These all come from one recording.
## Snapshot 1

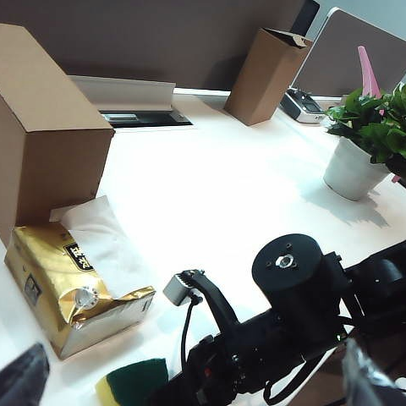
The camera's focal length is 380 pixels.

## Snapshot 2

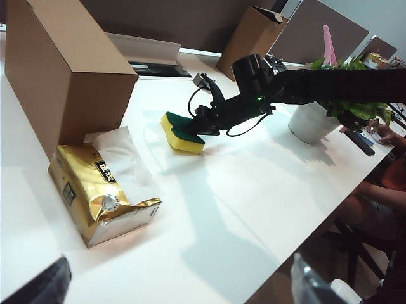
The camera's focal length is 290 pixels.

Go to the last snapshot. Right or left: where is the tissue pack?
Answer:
left
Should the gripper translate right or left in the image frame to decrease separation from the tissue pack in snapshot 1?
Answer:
left
